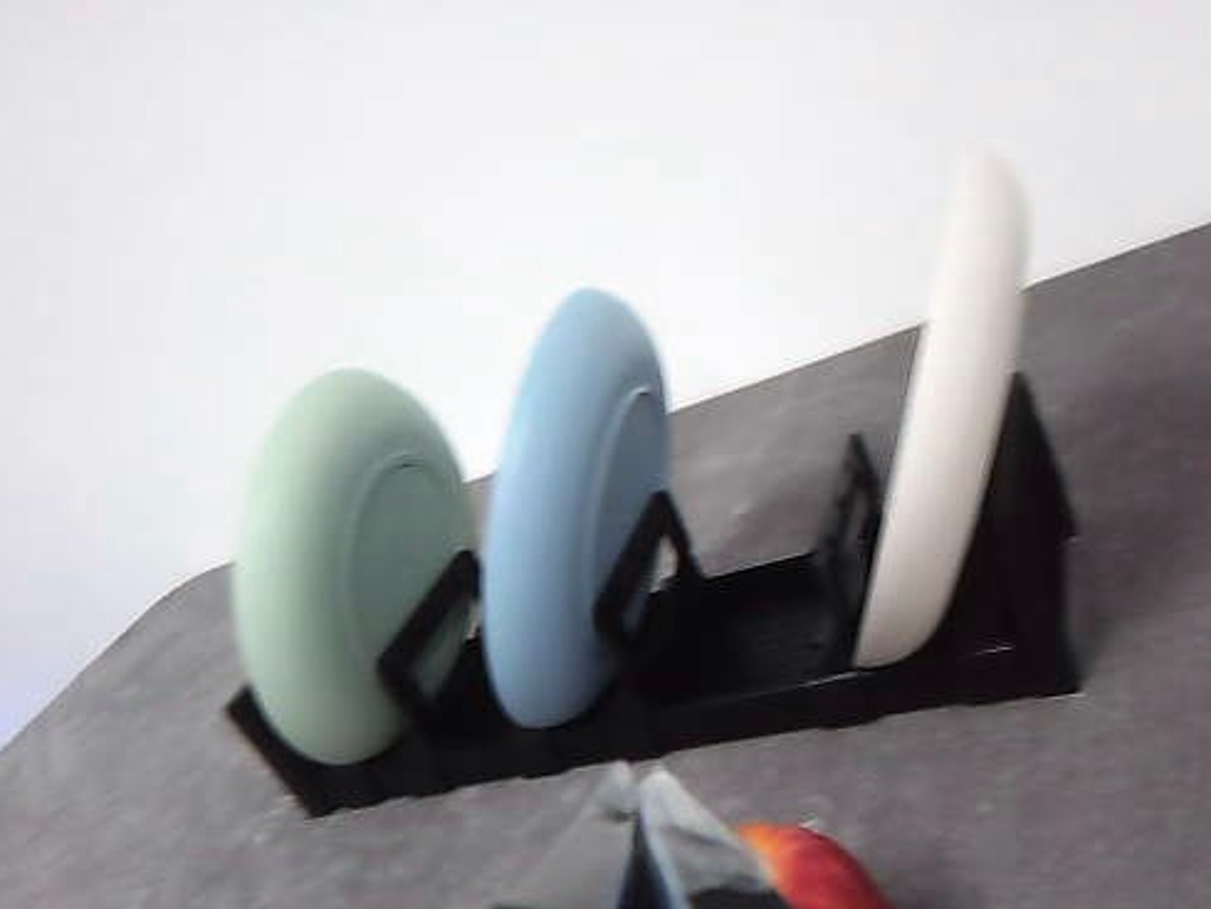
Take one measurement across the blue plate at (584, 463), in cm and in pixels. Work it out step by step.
Actual size ≈ 17.8 cm
Edges: (512, 719), (629, 311)
Apparent size = √((629 - 512)² + (719 - 311)²) = 424 px
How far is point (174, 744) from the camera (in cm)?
77.1
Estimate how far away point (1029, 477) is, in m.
0.433
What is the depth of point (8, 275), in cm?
94.8
